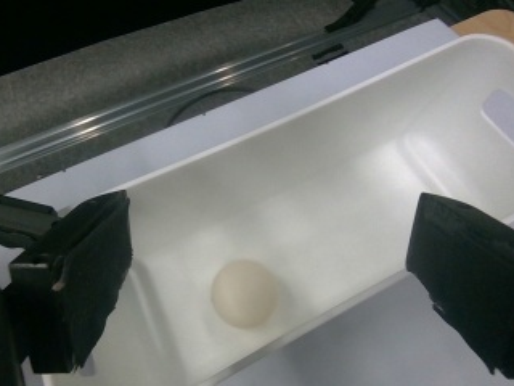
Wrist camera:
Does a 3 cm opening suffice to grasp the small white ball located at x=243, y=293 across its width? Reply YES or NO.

NO

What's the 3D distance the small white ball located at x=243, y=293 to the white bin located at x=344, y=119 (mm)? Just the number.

129

